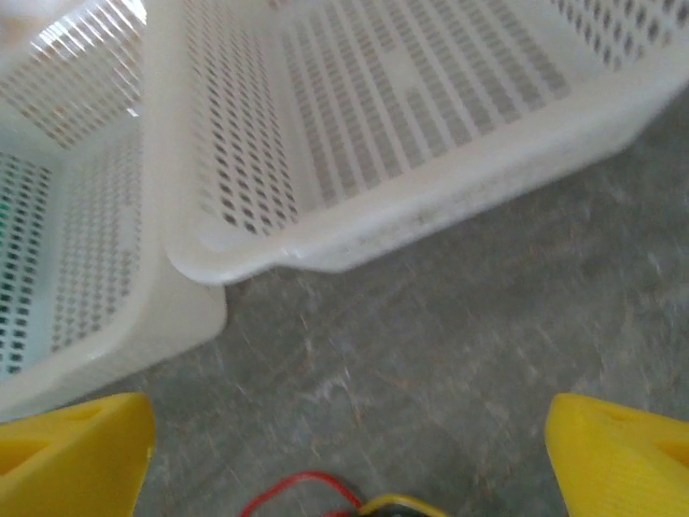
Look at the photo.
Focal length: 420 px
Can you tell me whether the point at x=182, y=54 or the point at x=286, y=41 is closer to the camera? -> point at x=182, y=54
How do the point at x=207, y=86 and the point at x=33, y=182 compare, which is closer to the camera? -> point at x=207, y=86
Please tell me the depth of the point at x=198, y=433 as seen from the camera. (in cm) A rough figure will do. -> 27
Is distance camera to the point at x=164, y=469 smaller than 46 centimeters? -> yes
